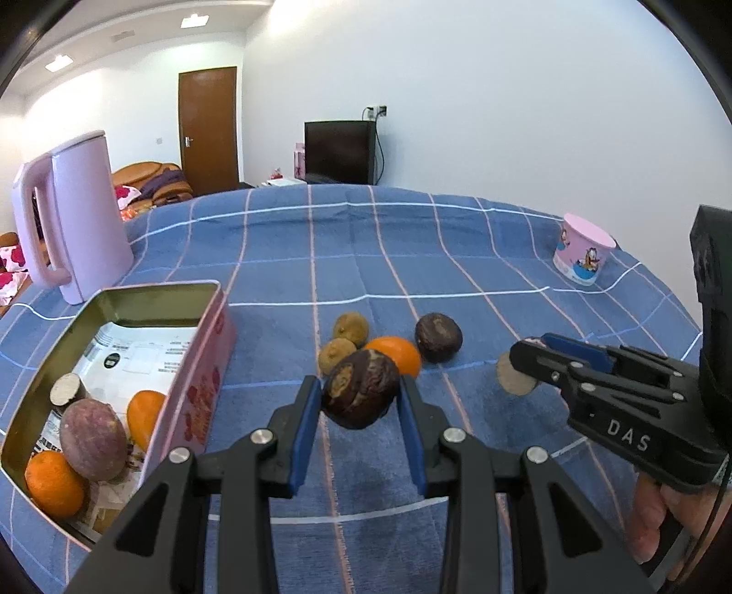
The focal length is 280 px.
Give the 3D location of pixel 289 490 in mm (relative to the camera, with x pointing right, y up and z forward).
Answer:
(-18, -48, 62)

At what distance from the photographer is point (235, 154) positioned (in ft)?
11.29

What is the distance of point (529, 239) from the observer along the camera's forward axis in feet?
1.28

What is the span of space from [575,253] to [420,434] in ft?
1.35

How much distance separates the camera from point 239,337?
0.21m

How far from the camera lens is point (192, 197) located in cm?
254.1

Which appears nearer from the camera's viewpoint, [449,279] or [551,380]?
[551,380]

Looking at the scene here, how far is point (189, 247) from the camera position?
32.9 cm

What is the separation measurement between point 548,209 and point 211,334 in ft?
3.97

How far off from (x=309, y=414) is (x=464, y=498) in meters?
0.06

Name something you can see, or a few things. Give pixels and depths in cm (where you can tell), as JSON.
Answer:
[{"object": "dark wrinkled fruit", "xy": [359, 387], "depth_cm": 10.5}, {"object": "purple fruit", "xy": [92, 439]}, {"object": "open pink tin", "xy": [208, 366], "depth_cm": 15.6}, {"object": "pink kettle", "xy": [73, 220]}]

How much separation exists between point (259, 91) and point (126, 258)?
3.52 metres

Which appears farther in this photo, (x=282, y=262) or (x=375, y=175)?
(x=375, y=175)

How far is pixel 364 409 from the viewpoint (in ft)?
0.34

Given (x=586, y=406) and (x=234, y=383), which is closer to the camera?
(x=586, y=406)

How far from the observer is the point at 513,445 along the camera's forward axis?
0.14m

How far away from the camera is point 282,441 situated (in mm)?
75

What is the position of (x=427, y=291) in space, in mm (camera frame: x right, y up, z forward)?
(71, 22, 280)
